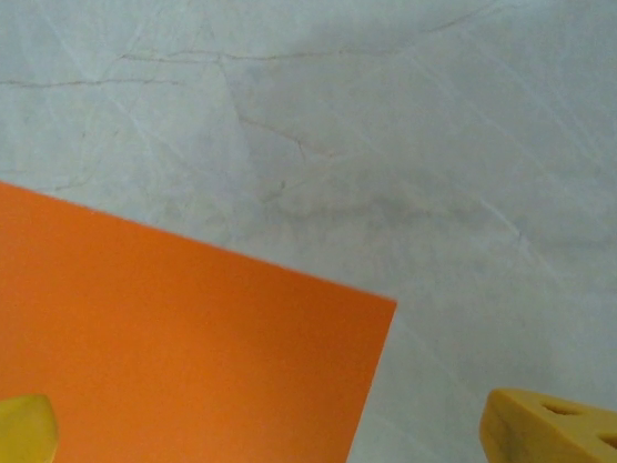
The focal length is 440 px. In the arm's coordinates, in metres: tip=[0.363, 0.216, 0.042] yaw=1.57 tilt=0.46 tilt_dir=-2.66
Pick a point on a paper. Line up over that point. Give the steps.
Paper: at (154, 362)
Where the gripper would land: (289, 374)
Error right in the image ≈ -0.041 m
Error up in the image ≈ 0.001 m
Image right, in the arm's axes = (cos(yaw), sin(yaw)) = (cos(1.57), sin(1.57)) = (0.001, 1.000)
Image up, in the arm's axes = (-sin(yaw), cos(yaw)) = (-1.000, 0.001)
Move = error right * image right + error up * image up = -0.041 * (0.001, 1.000) + 0.001 * (-1.000, 0.001) = (-0.001, -0.041) m
New position = tip + move = (0.363, 0.216) + (-0.001, -0.041) = (0.362, 0.175) m
Length of the move = sqrt((-0.001)^2 + (-0.041)^2) = 0.041 m
Lined up before the move (within 0.02 m)? 0.041 >= 0.02, so no
